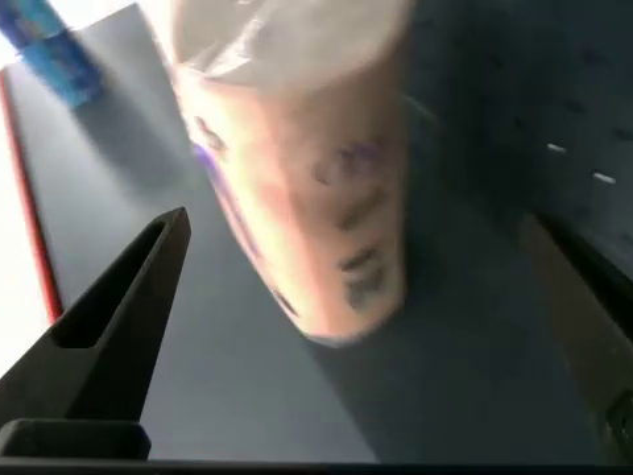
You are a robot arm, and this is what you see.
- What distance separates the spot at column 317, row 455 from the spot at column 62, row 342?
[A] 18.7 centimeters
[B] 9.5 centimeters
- A
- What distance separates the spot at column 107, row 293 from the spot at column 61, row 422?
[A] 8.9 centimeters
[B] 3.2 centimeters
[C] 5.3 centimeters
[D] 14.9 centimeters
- B
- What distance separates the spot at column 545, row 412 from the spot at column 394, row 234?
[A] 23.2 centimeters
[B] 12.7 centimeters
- B
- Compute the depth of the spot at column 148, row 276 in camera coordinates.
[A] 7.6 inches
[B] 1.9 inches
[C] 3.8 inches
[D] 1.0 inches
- C
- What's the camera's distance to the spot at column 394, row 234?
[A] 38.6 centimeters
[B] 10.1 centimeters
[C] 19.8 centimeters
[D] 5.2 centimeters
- C
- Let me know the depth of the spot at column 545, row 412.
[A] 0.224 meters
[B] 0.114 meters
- A
